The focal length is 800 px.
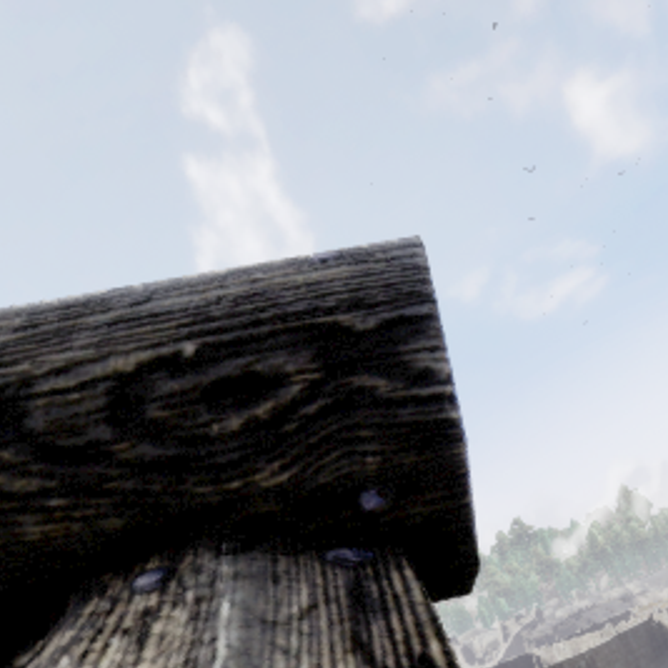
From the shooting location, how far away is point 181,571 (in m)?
0.70

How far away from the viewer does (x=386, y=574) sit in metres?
0.70

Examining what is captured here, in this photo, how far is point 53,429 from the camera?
0.79 meters

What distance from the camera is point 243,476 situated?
2.46 feet

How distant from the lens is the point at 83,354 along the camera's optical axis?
0.83m

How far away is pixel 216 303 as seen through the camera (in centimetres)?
86

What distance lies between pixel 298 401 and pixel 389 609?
0.75 feet

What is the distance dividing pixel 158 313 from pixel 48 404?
140 millimetres

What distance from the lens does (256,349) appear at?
811 millimetres

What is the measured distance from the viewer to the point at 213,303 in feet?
2.84

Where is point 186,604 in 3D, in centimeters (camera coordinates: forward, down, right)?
(64, 22, -12)

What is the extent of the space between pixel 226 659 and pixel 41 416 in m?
0.35

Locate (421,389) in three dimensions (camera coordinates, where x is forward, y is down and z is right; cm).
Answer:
(78, 6, 9)

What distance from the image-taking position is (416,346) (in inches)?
31.5

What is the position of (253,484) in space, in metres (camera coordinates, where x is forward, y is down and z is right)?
(0.75, 0.14, -0.07)

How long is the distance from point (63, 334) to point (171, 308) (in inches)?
4.2
